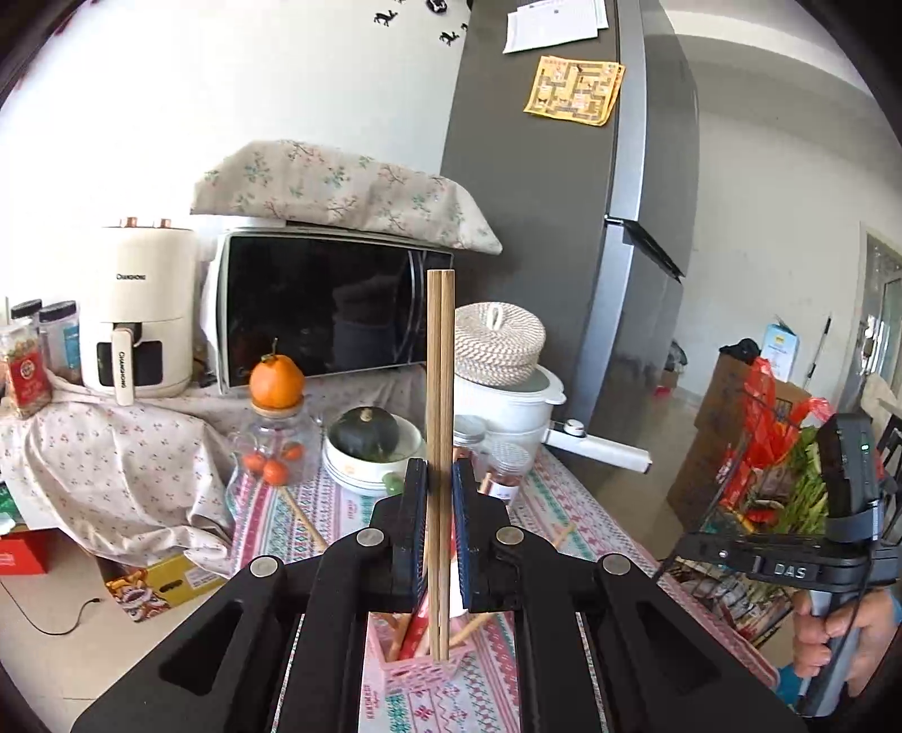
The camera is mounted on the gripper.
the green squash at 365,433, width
10.3 centimeters
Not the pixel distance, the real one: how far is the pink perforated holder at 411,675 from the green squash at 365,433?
35.0 centimeters
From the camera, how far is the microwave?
58.0 centimeters
